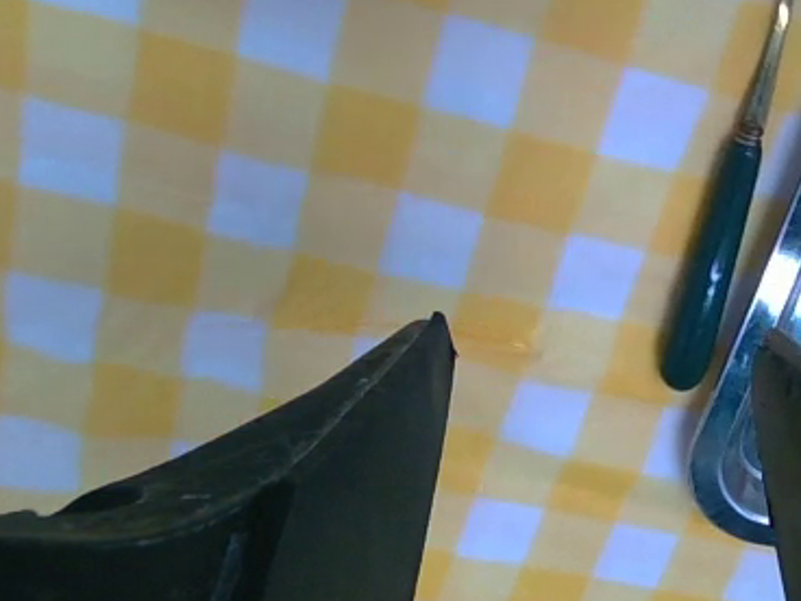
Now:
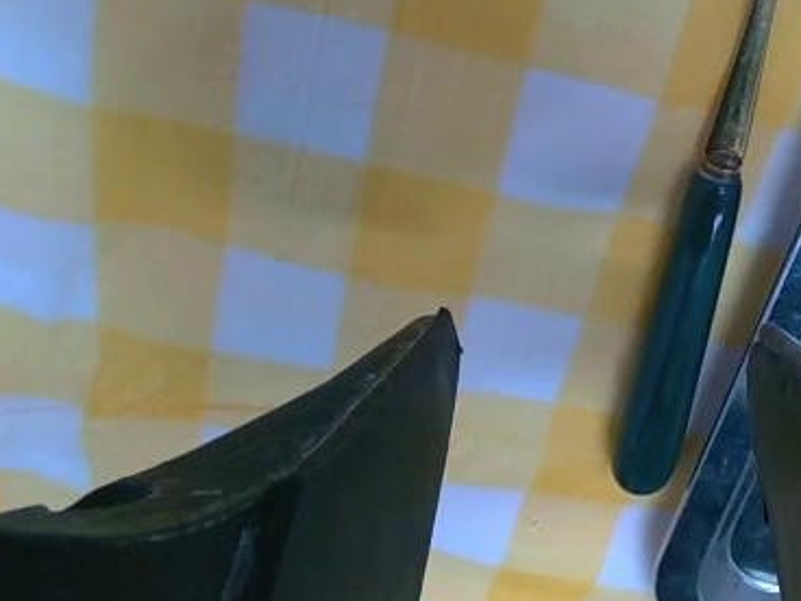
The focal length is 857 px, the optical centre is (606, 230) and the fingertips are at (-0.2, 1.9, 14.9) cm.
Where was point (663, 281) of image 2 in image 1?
[705, 223]
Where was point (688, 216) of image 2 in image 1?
[726, 173]
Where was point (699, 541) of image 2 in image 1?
[722, 428]
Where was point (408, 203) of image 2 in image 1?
[534, 163]
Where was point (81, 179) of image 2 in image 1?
[306, 138]
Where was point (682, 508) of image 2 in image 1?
[712, 400]
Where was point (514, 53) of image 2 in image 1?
[617, 57]
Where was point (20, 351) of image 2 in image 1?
[231, 274]
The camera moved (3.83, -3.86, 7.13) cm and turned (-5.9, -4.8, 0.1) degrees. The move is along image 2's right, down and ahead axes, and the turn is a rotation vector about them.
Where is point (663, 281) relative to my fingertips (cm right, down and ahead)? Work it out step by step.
Match in image 1: (705, 223)
Lens distortion: small
With the camera's turn undone = (705, 223) rotated by (5.9, 4.8, -0.1) degrees = (779, 133)
Shift in y = 133 - 281 = -148 px
Pixels from centre = 133 - 230 = -97 px
Depth = (focal length * move down - pixels from centre * move ahead) / shift = (857 * (-3.86) - (-97) * 7.13) / (-148) = (-3308.02 - (-691.61)) / (-148) = -2616.41 / (-148) = 17.7 cm
Right of the camera = (x - centre x) * depth / focal length = (663 - 606) * 17.7 / 857 = 1.2 cm
Down from the camera = (y - centre y) * depth / focal length = (281 - 230) * 17.7 / 857 = 1.1 cm
Offset = (right, down, depth) - fingertips = (1.2, 1.1, 17.7) - (-0.2, 1.9, 14.9) = (1.4, -0.8, 2.8) cm
If I closed now, would that point be between the fingertips? no
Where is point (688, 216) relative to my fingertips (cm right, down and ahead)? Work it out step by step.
Match in image 1: (726, 173)
Lens distortion: small
With the camera's turn undone = (726, 173) rotated by (5.9, 4.8, -0.1) degrees = (802, 81)
Shift in y = 81 - 216 = -135 px
Pixels from centre = 81 - 230 = -149 px
Depth = (focal length * move down - pixels from centre * move ahead) / shift = (857 * (-3.86) - (-149) * 7.13) / (-135) = (-3308.02 - (-1062.37)) / (-135) = -2245.65 / (-135) = 16.6 cm
Right of the camera = (x - centre x) * depth / focal length = (688 - 606) * 16.6 / 857 = 1.6 cm
Down from the camera = (y - centre y) * depth / focal length = (216 - 230) * 16.6 / 857 = -0.3 cm
Offset = (right, down, depth) - fingertips = (1.6, -0.3, 16.6) - (-0.2, 1.9, 14.9) = (1.8, -2.2, 1.7) cm
If I closed now, would that point be between the fingertips? no
